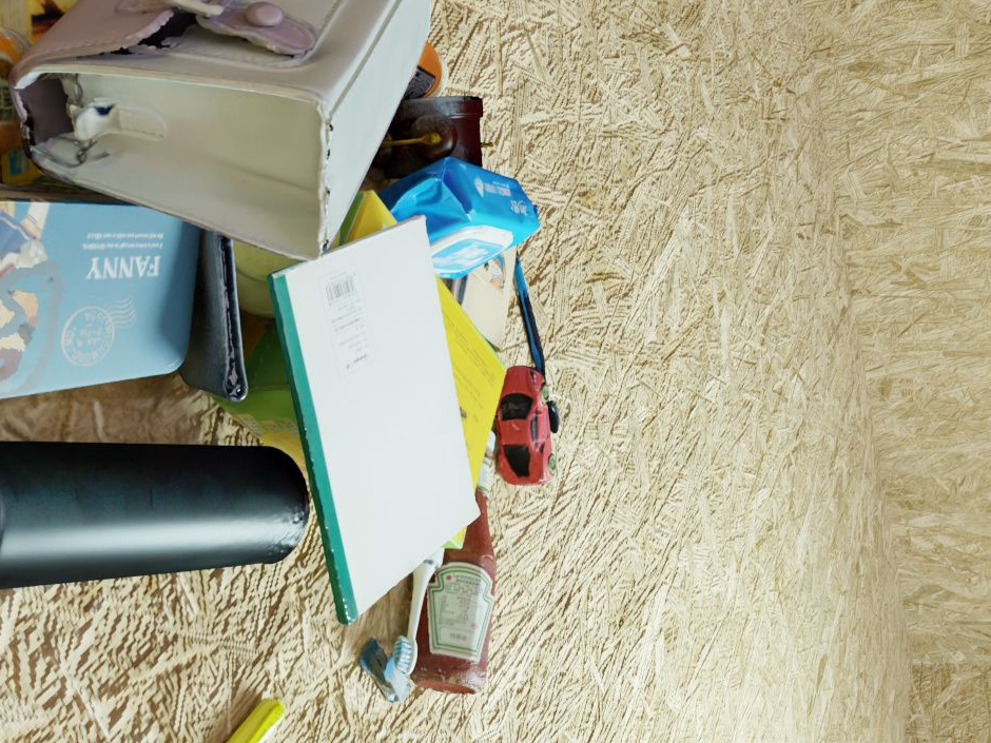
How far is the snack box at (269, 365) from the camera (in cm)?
65.6
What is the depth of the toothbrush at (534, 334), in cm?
92.3
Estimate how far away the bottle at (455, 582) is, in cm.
74.3
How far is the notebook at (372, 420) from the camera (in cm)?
58.0
